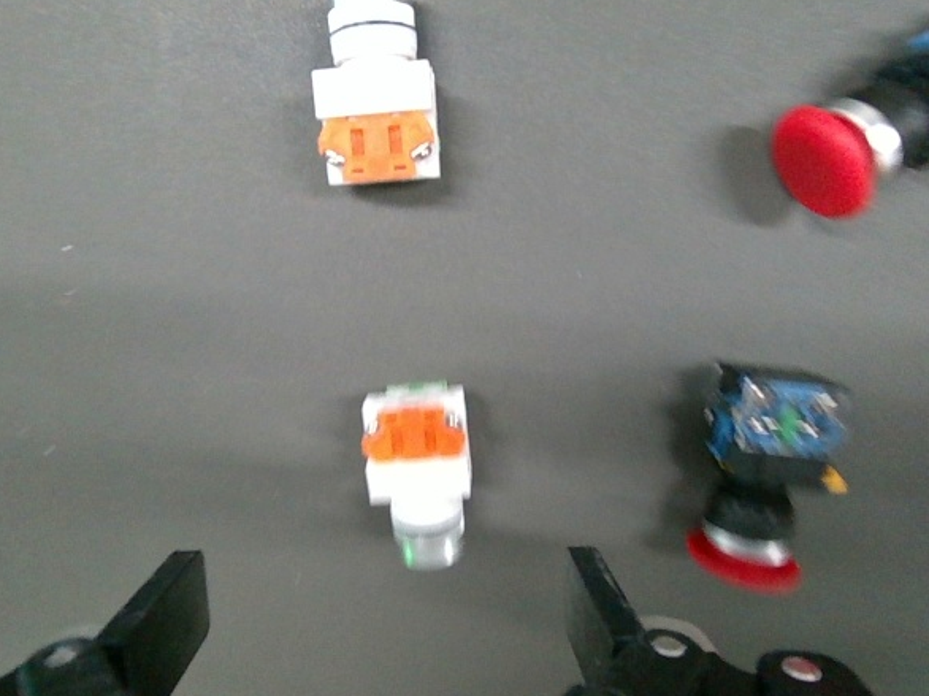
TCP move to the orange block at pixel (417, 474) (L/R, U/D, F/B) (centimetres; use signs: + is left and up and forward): (-1, +2, +5)
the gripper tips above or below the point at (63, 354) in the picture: below
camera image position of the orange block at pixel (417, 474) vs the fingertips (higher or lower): higher
